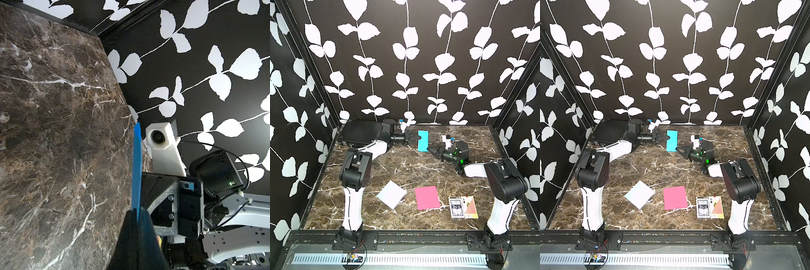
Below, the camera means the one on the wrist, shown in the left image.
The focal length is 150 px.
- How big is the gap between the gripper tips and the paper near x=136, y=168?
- 1.1 inches
